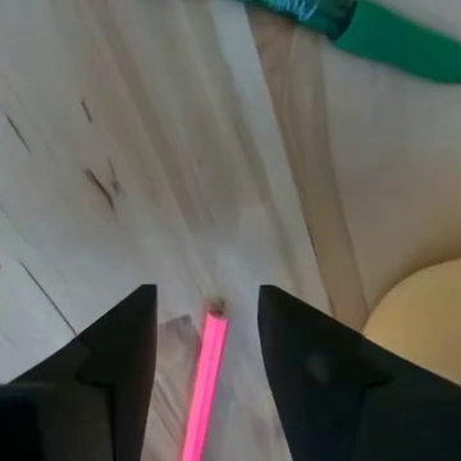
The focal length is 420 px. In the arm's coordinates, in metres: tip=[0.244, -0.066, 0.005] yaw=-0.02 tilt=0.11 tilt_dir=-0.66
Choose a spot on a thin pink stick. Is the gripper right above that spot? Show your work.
Thin pink stick: at (205, 377)
Spot straight below the gripper: (202, 265)
Offset right in the image ≈ 0.001 m
Offset up in the image ≈ -0.044 m
Image right, in the arm's axes = (cos(yaw), sin(yaw)) = (cos(-0.02), sin(-0.02)) = (1.000, -0.020)
Image up, in the arm's axes = (-sin(yaw), cos(yaw)) = (0.020, 1.000)
Move = offset right × image right + offset up × image up = 0.001 × (1.000, -0.020) + (-0.044) × (0.020, 1.000) = (0.000, -0.044) m
Goal = tip + move = (0.244, -0.066) + (0.000, -0.044) = (0.244, -0.110) m
Length of the move = √(0.000² + (-0.044)²) = 0.044 m
Lined up (within 0.02 m)? 0.044 ≥ 0.02, so no
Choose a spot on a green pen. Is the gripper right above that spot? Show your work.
Green pen: at (393, 37)
Spot straight below the gripper: (202, 265)
Offset right in the image ≈ 0.048 m
Offset up in the image ≈ 0.065 m
Image right, in the arm's axes = (cos(yaw), sin(yaw)) = (cos(-0.02), sin(-0.02)) = (1.000, -0.020)
Image up, in the arm's axes = (-sin(yaw), cos(yaw)) = (0.020, 1.000)
Move = offset right × image right + offset up × image up = 0.048 × (1.000, -0.020) + 0.065 × (0.020, 1.000) = (0.049, 0.064) m
Goal = tip + move = (0.244, -0.066) + (0.049, 0.064) = (0.293, -0.002) m
Length of the move = √(0.049² + 0.064²) = 0.081 m
Lined up (within 0.02 m)? 0.081 ≥ 0.02, so no
